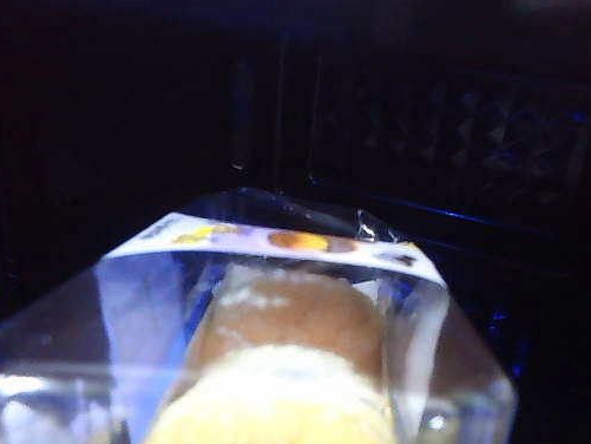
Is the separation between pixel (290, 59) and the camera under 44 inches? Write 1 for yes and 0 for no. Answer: 1
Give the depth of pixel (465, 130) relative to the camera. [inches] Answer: 17.4 inches
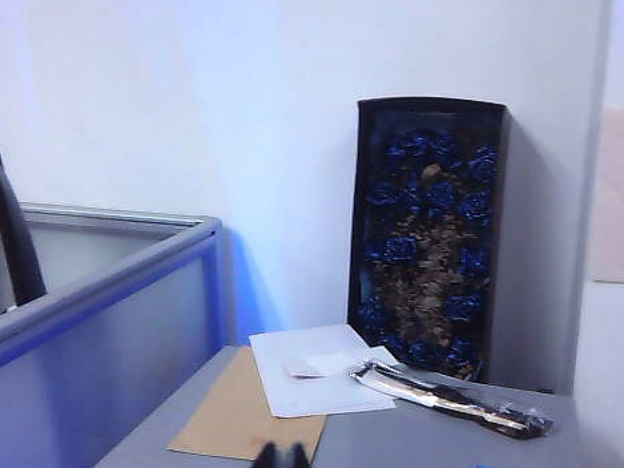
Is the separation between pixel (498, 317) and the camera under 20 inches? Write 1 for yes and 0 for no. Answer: 0
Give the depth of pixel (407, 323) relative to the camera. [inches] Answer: 35.6 inches
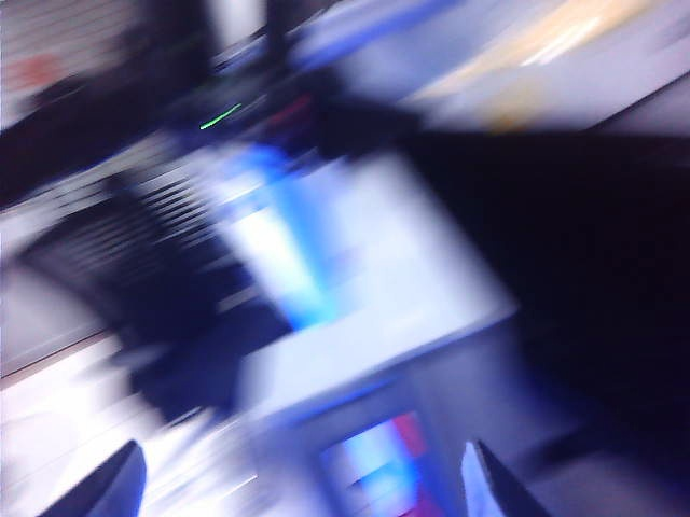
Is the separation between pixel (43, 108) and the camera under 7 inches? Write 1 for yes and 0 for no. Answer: 0
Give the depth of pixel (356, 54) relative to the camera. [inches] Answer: 23.9 inches
